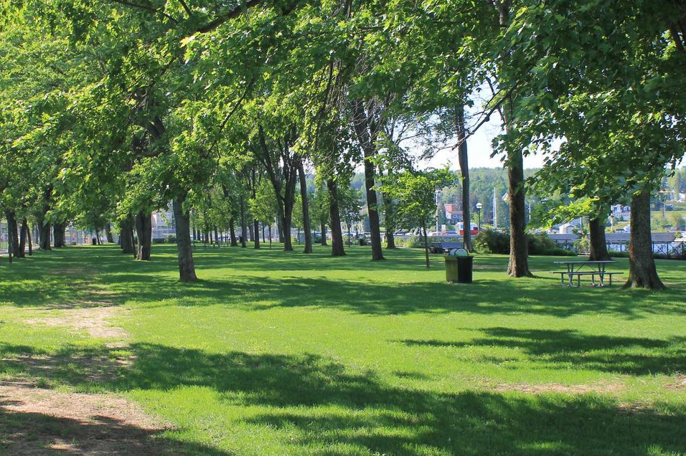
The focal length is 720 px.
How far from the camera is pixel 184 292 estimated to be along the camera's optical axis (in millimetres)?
20931

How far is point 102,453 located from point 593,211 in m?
6.48

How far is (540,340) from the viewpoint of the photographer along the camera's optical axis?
11750 millimetres

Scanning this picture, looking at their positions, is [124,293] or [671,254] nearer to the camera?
[124,293]

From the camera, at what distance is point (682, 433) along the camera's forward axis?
6.43m

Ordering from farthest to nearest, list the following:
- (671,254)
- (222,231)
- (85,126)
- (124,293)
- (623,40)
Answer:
1. (222,231)
2. (671,254)
3. (124,293)
4. (85,126)
5. (623,40)

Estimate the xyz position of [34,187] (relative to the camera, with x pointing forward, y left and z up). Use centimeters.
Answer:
(2139, 925, 121)

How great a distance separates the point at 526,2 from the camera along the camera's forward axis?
6.73 meters

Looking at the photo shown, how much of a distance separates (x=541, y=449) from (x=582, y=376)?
10.8 feet

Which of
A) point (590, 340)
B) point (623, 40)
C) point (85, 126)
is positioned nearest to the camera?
point (623, 40)

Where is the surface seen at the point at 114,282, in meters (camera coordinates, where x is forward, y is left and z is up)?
(24.65, 7.89, -1.90)

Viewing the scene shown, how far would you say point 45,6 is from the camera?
9759 millimetres

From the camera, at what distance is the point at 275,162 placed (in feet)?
178

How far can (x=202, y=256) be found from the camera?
45930mm

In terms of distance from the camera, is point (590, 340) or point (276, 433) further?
point (590, 340)

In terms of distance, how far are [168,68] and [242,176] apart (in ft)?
188

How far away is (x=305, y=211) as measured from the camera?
51512 millimetres

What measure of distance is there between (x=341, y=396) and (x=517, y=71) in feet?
12.8

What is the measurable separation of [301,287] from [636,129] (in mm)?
15045

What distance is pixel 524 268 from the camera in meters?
24.5

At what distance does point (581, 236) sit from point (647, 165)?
3870 cm

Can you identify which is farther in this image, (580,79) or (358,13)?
(358,13)

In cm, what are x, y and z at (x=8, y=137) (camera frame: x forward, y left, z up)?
(1539, 719, 195)
